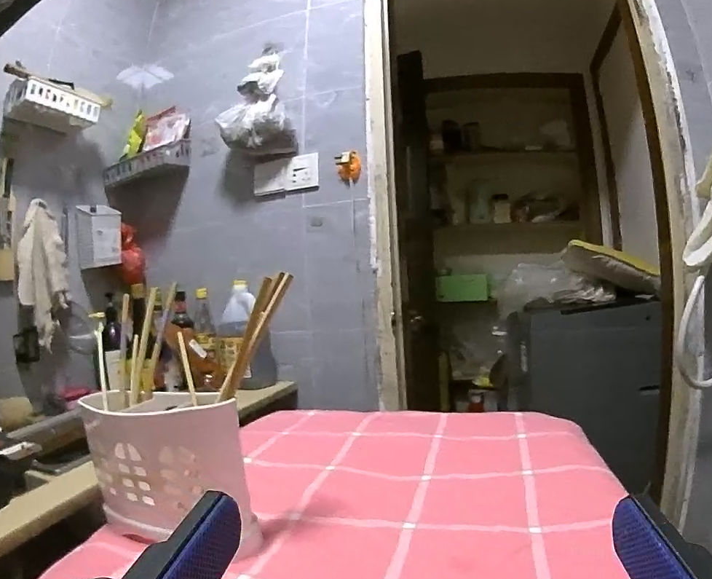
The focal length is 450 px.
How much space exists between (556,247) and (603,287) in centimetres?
87.7

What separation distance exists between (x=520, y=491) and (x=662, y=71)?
1.067 m

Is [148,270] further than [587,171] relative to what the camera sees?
No

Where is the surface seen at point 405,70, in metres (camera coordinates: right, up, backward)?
(0.183, 0.987, -1.825)

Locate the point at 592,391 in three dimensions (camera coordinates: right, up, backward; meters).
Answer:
(0.718, -0.296, -1.204)

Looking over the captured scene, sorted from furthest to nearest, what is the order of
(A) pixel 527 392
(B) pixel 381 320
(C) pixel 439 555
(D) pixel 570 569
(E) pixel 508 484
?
(A) pixel 527 392, (B) pixel 381 320, (E) pixel 508 484, (C) pixel 439 555, (D) pixel 570 569

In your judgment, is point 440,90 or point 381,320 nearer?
point 381,320

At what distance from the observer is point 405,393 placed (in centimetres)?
106.0

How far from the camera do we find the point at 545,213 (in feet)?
6.991

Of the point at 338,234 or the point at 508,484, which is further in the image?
the point at 338,234

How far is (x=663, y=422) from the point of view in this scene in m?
0.911

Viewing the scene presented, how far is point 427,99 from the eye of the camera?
230.3 cm

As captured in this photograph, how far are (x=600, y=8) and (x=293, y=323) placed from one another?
1.823 meters

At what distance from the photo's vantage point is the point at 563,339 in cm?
123.6

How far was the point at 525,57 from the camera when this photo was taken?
2047mm

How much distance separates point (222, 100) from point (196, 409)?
3.534 feet

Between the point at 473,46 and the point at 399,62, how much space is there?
23.20 inches

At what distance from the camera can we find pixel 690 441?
2.596 feet

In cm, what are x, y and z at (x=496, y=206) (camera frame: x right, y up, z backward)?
(70.7, 44.3, -220.3)

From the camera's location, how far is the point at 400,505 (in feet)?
1.248

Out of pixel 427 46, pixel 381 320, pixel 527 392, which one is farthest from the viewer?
pixel 427 46

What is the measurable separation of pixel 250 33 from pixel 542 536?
1354 mm

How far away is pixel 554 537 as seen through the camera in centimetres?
28.7
